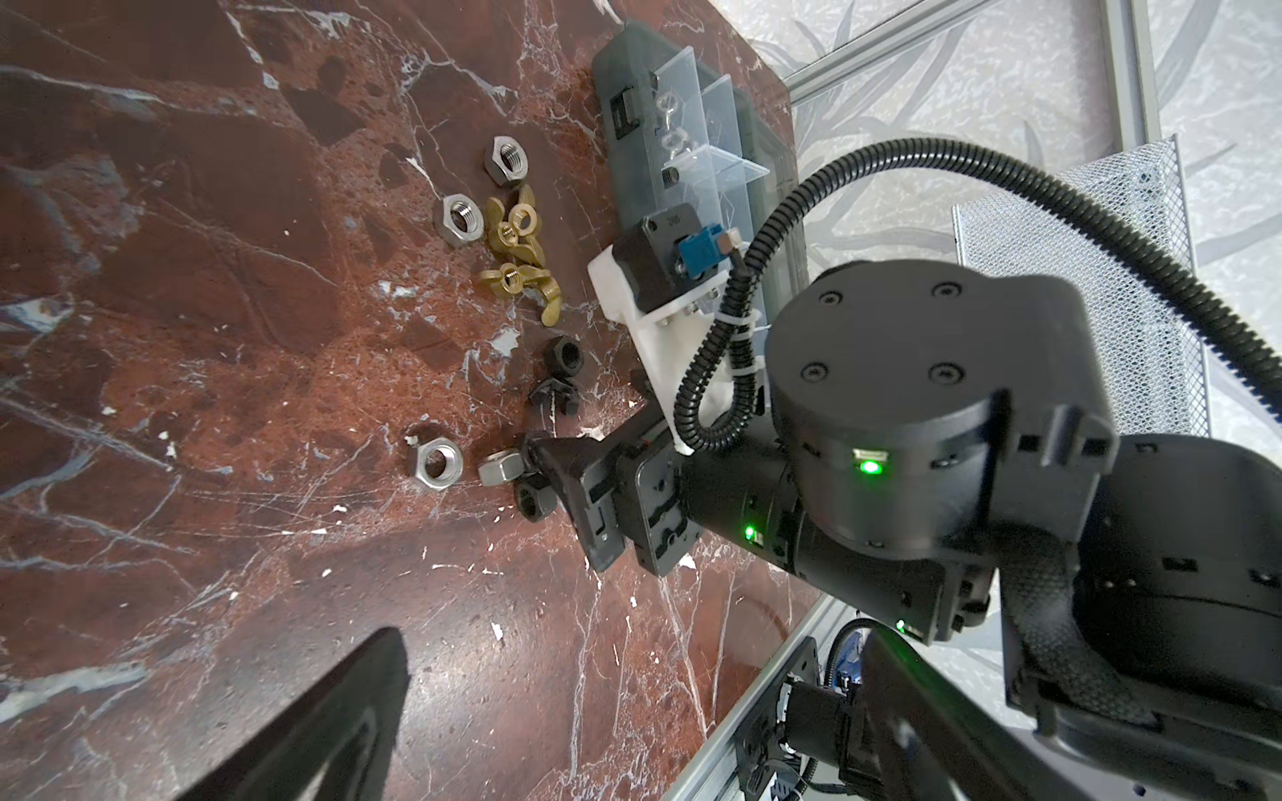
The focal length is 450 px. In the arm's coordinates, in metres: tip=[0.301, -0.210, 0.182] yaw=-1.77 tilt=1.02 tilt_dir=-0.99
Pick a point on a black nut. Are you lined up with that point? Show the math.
Black nut: pixel (563, 357)
Where the gripper would land if lowered straight down: (344, 567)
Gap right in the image ~ 0.115 m
Gap up in the image ~ 0.113 m
Image right, in the arm's axes = (cos(yaw), sin(yaw)) = (cos(-1.77), sin(-1.77)) = (-0.198, -0.980)
Image up, in the arm's axes = (-sin(yaw), cos(yaw)) = (0.980, -0.198)
Move = gap right * image right + gap up * image up = 0.115 * (-0.198, -0.980) + 0.113 * (0.980, -0.198) = (0.088, -0.135) m
Target = tip + move = (0.301, -0.210) + (0.088, -0.135) = (0.389, -0.345) m
Length of the move = sqrt(0.088**2 + (-0.135)**2) = 0.161 m
Lined up (within 0.02 m)? 0.161 >= 0.02, so no
